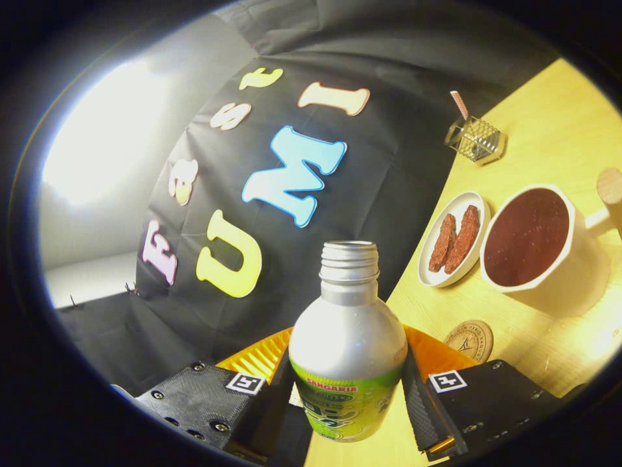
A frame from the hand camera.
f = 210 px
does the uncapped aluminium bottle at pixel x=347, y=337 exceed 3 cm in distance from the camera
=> Yes
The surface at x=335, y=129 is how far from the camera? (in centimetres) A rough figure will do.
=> 67 cm from the camera.
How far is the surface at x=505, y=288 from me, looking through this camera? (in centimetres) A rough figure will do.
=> Somewhere near 7 cm.
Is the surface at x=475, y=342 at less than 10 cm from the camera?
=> No
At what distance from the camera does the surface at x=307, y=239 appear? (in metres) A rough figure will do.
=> Roughly 0.67 m.
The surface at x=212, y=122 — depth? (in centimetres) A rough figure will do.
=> Around 85 cm.
